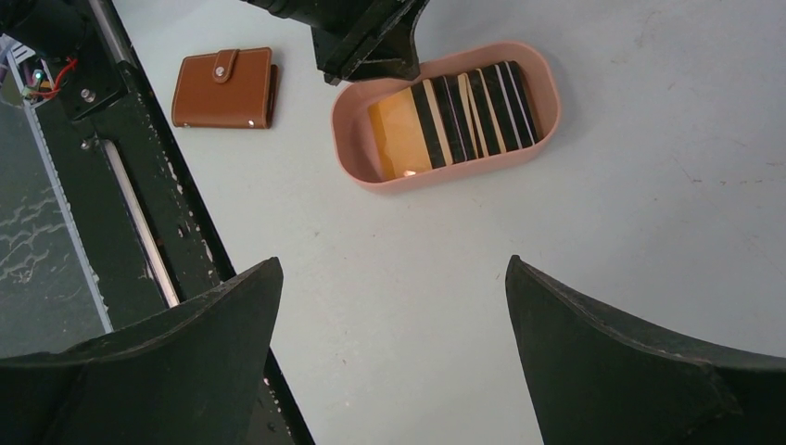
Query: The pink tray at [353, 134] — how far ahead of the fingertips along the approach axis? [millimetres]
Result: 218 millimetres
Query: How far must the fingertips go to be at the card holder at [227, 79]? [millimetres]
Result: 346 millimetres
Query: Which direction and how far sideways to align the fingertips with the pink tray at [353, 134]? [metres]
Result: left 0.038 metres
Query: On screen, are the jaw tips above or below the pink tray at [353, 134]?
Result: below
